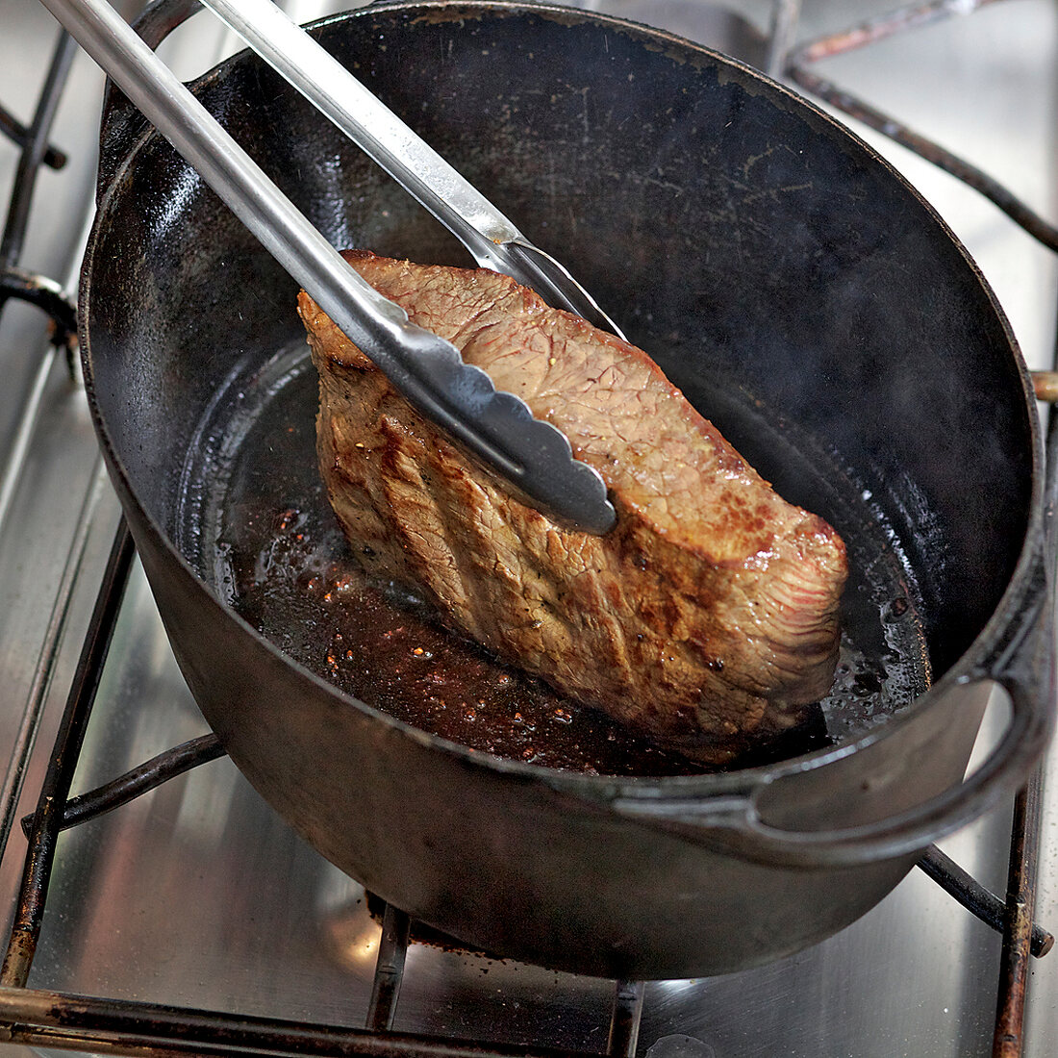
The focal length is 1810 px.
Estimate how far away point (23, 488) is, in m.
0.588
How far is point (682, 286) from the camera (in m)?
0.584
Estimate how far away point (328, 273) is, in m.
0.437
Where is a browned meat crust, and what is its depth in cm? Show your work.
Position in the image: (565, 594)
Edges: (298, 307), (818, 696)
Size in pixels = √((818 − 298)² + (696 − 307)²) = 649 px
Physical size ≈ 17.0 cm
Depth = focal length × physical size / size in pixels = 1810 × 17.0 / 649 = 47.4 cm
